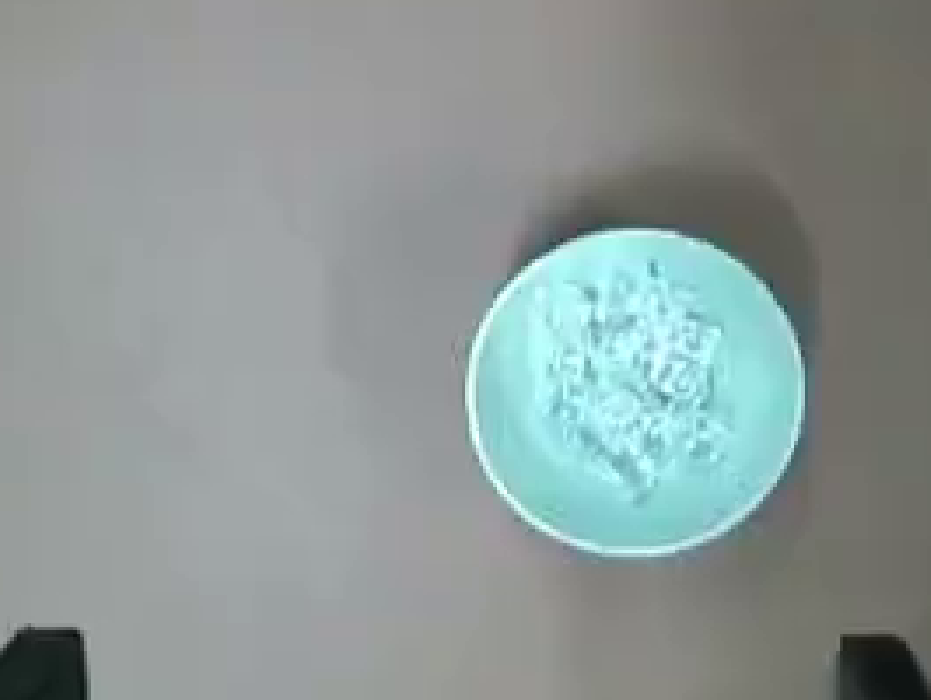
The true width of the cubes located at x=638, y=376 is 77 millimetres.
The cubes located at x=638, y=376 lies at roughly 576 millimetres from the camera.
